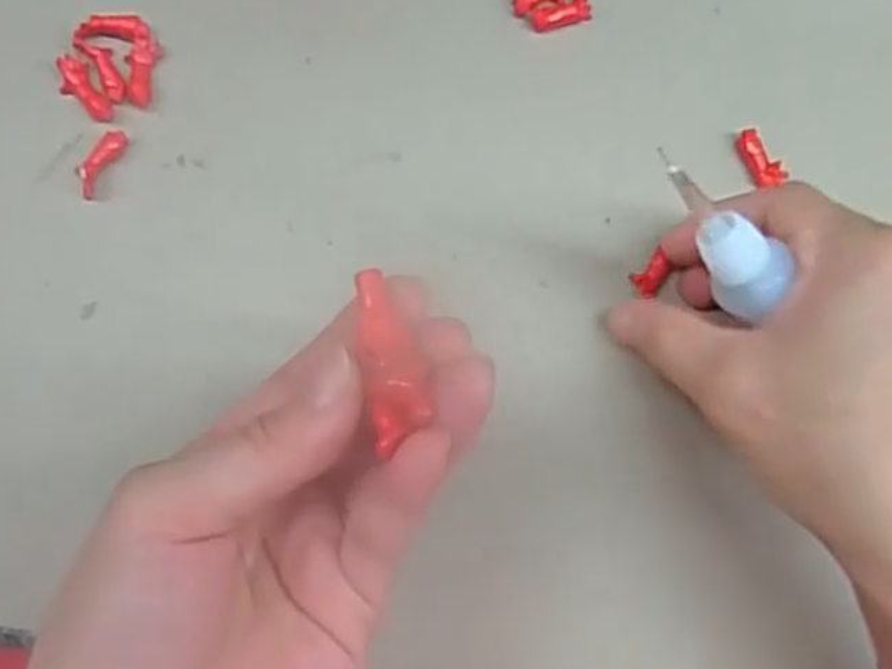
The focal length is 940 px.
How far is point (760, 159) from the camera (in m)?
0.317
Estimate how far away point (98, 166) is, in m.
0.290
